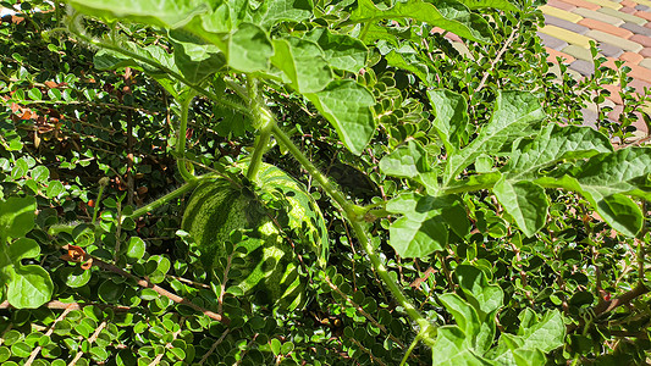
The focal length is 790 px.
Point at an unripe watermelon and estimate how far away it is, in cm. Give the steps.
Pixel: (259, 234)
Edges: (200, 184), (307, 278)
Span in the image = sqrt((307 - 200)**2 + (278 - 184)**2) = 142 px
Actual span ~ 13.5 cm
Distance = focal length * actual span / span in the image = 790 * 13.5 / 142 = 75.1 cm
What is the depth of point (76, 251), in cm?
60.5
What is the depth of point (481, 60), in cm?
98.1
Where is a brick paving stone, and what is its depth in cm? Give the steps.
Pixel: (614, 40)
Edges: (585, 33), (641, 48)
Span in the image = sqrt((641 - 585)**2 + (48 - 33)**2) = 58 px
Actual span ~ 17.7 cm
Distance = focal length * actual span / span in the image = 790 * 17.7 / 58 = 241.1 cm
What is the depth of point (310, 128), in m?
0.937
